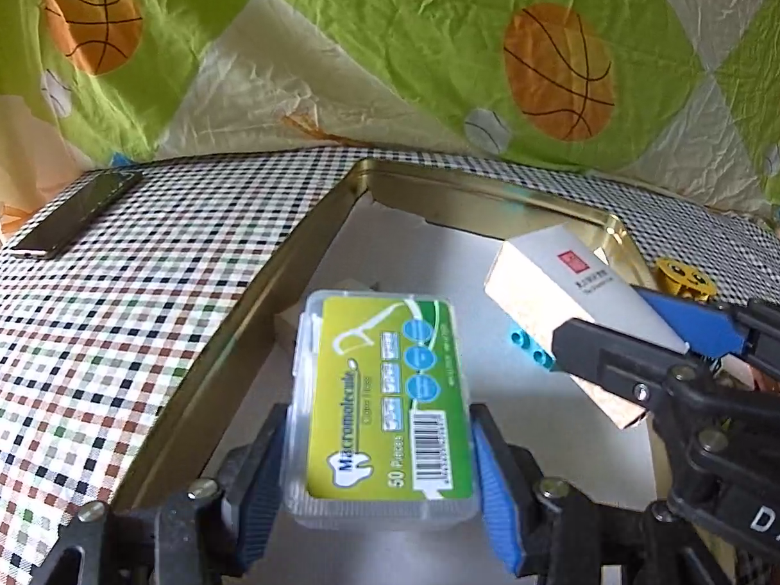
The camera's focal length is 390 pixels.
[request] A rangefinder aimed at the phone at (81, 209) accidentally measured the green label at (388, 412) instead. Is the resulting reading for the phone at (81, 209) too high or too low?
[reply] too low
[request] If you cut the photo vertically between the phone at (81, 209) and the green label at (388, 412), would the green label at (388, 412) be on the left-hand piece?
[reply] no
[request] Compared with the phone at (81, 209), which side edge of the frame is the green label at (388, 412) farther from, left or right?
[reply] left
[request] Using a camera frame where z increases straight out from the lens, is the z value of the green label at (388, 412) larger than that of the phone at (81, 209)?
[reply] no
